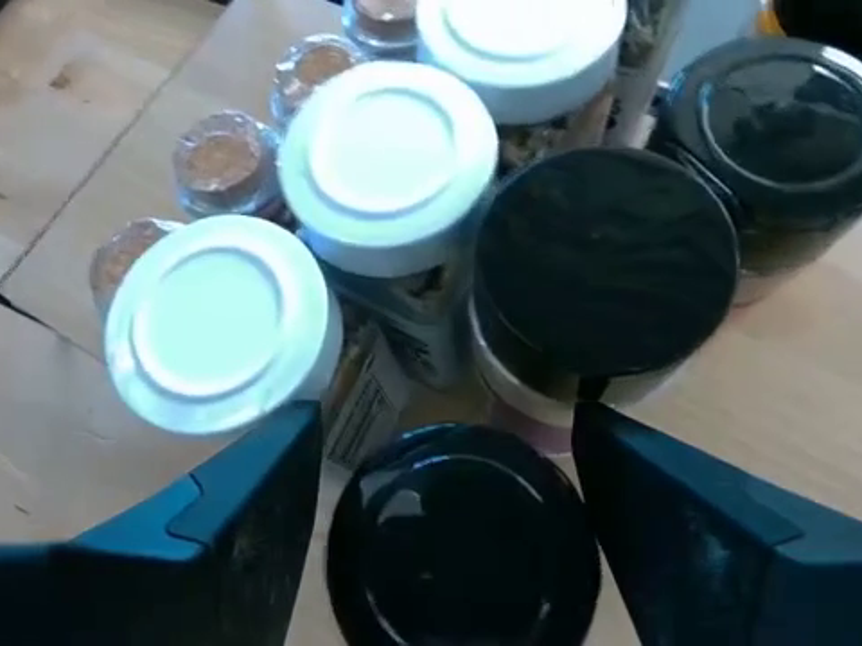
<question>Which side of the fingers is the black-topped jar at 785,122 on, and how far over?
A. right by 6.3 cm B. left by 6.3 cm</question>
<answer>A</answer>
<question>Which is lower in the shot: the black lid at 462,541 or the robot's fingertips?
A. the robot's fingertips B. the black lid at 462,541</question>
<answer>B</answer>
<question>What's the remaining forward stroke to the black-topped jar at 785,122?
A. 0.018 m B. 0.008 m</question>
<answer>A</answer>
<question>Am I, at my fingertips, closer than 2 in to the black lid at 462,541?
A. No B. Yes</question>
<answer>B</answer>
